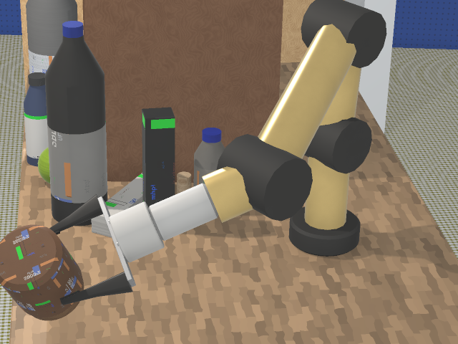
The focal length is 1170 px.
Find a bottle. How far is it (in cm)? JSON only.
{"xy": [75, 125], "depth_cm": 172.3}
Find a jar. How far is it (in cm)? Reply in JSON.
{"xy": [39, 271], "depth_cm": 137.3}
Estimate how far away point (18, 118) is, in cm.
441.1
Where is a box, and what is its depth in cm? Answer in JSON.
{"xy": [158, 154], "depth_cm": 173.5}
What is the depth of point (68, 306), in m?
1.44
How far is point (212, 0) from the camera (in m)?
1.80
